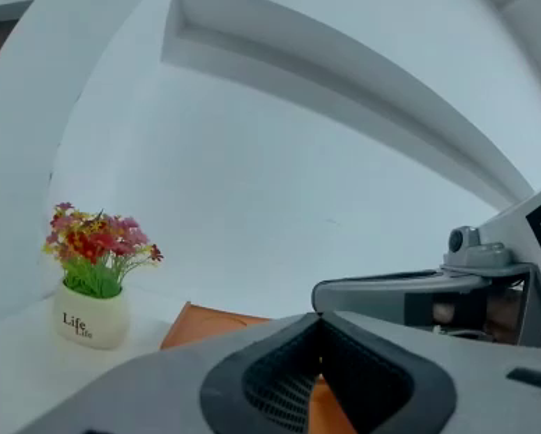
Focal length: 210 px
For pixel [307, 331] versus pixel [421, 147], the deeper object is pixel [421, 147].
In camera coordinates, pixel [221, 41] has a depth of 50.3 centimetres.
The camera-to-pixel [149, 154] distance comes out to 49.3 centimetres.
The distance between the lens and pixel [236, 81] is 51.7 centimetres.
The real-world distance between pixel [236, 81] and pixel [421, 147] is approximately 66.3 centimetres.
